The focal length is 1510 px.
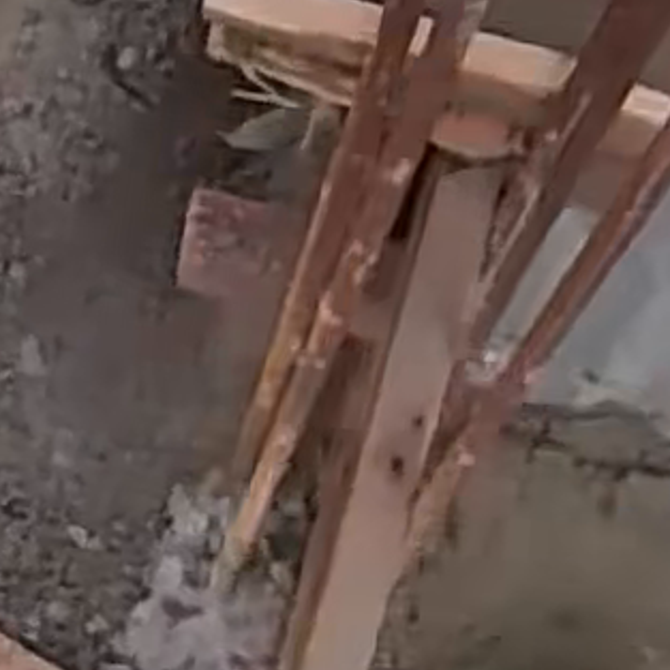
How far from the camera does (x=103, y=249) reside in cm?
125.1

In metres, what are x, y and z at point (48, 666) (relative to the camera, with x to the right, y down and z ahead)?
(-0.212, 0.245, 1.095)

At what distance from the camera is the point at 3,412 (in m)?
1.207

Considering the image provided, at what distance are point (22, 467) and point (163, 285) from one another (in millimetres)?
195

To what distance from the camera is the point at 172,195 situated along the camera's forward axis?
1.275 metres

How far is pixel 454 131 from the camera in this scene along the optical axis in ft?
3.237

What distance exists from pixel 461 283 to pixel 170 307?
0.346 metres

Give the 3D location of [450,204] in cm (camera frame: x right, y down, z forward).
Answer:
(7.4, -8.5, 100.3)

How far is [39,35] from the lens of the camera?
4.285ft

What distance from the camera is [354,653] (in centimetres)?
101.1

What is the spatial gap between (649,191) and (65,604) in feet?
2.182

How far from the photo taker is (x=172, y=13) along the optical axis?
134.3cm

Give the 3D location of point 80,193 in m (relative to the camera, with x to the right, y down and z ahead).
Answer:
(-0.211, -0.117, 1.242)

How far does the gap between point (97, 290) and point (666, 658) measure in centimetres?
54.4

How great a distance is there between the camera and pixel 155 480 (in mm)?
1225

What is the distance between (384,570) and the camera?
1008 mm
